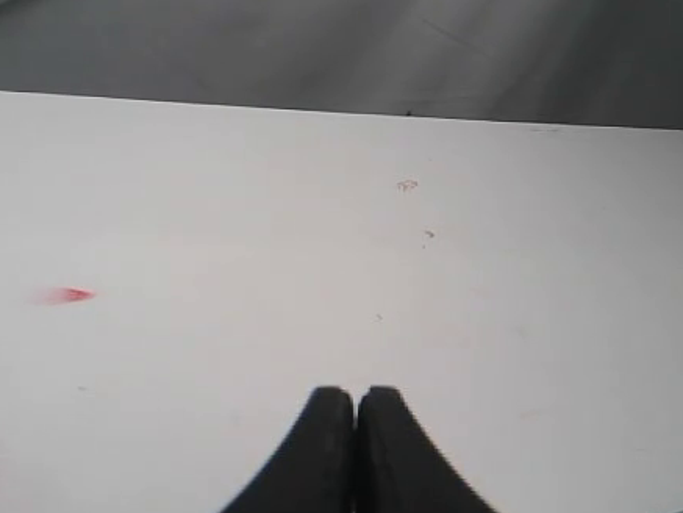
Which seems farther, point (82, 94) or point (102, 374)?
point (82, 94)

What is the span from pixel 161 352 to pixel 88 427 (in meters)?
0.059

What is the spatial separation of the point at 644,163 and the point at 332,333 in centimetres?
33.8

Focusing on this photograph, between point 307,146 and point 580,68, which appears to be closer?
point 307,146

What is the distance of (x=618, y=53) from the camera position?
95.0 centimetres

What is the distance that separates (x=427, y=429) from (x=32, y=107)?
46.0 cm

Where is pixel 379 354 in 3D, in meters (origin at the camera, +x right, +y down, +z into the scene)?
(0.020, 0.052, 0.412)

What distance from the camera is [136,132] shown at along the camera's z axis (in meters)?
0.620

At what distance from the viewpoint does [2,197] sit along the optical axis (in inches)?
20.63

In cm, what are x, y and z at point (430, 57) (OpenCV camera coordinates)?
(11.0, -24.6, 95.4)

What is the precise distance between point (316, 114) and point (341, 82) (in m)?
0.314

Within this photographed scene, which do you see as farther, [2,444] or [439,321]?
[439,321]

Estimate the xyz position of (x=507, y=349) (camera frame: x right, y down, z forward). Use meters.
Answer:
(0.091, 0.051, 0.421)

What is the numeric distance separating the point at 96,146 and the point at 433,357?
331mm

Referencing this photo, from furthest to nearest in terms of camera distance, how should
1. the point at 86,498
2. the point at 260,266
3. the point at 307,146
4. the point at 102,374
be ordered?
1. the point at 307,146
2. the point at 260,266
3. the point at 102,374
4. the point at 86,498

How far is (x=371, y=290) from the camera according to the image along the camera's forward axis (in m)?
0.459

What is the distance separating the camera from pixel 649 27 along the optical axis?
36.71 inches

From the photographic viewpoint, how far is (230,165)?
0.583 m

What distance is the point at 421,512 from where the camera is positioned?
0.259ft

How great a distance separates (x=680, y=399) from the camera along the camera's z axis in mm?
395

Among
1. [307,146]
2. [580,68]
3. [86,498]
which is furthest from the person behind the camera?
[580,68]

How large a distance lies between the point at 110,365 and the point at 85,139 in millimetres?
270

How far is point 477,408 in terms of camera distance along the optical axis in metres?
0.381
